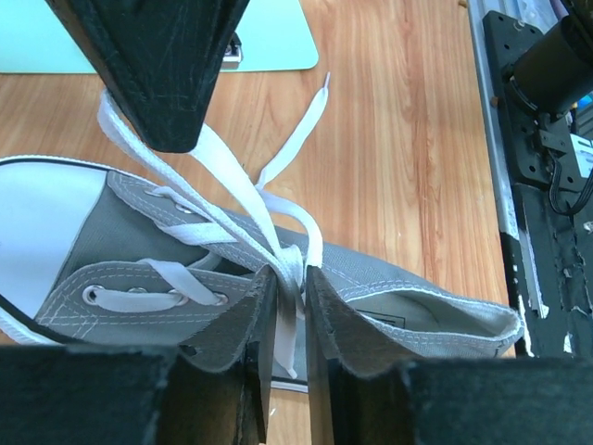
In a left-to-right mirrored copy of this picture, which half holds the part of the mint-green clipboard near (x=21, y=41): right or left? right
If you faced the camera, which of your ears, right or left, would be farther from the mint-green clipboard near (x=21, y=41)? left
